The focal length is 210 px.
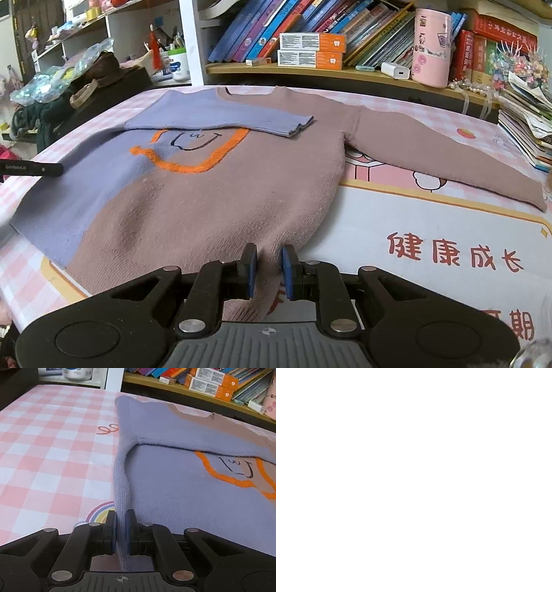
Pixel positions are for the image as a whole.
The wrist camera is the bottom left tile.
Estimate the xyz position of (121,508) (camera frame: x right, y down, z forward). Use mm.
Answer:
(-14, 23, 168)

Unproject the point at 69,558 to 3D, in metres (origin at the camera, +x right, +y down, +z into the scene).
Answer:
(-0.025, 0.029, 0.069)

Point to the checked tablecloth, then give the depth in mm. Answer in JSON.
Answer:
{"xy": [26, 454], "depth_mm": 215}

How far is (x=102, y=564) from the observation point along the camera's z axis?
0.131 meters

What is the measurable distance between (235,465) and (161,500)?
0.167 metres

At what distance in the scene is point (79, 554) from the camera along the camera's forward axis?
0.236 feet

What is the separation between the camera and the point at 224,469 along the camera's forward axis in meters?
0.274

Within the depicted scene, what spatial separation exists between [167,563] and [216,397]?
58.8 cm

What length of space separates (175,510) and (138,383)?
0.450m

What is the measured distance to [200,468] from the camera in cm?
25.9

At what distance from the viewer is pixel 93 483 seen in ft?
0.672

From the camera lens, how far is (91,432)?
288 millimetres

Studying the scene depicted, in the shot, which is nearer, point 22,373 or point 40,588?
point 40,588

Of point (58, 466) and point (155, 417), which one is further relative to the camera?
point (155, 417)

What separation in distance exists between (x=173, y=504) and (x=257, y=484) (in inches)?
6.37

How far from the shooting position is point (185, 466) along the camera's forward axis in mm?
248

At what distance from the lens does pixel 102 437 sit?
0.935ft

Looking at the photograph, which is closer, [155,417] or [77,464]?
[77,464]
